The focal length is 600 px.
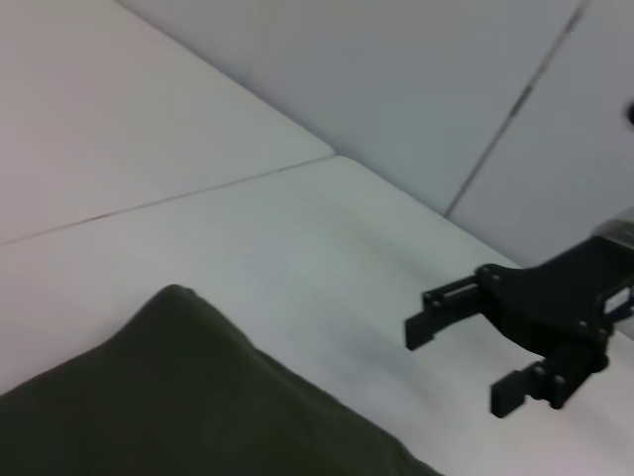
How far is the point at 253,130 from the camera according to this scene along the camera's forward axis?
79.1 cm

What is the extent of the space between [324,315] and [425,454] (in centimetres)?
13.8

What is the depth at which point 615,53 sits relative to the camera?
68.6 cm

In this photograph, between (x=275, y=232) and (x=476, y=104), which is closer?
(x=275, y=232)

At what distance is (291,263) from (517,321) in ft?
0.812

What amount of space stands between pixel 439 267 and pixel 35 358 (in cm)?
45.8

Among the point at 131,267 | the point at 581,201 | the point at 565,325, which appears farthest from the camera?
the point at 581,201

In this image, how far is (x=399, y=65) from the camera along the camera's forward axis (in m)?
0.810

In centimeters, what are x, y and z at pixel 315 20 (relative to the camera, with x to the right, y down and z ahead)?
(0.7, -31.0, 84.9)

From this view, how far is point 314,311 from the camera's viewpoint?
1.651 feet

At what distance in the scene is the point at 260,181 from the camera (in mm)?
670

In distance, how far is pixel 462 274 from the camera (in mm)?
697

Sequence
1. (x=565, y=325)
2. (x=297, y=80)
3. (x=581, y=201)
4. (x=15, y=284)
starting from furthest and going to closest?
(x=297, y=80)
(x=581, y=201)
(x=15, y=284)
(x=565, y=325)

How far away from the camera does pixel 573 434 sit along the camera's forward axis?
517 millimetres

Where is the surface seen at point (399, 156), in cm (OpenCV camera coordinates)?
(12.6, -12.0, 84.8)

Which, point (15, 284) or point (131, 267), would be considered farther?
point (131, 267)

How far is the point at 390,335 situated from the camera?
523 millimetres

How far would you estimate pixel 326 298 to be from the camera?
1.732ft

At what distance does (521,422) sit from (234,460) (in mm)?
269

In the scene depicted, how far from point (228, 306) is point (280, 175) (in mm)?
284

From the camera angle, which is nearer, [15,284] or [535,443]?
[15,284]

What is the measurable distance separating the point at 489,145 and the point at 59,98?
514 mm

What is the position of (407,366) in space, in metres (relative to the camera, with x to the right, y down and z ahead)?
(0.080, 0.102, 0.496)
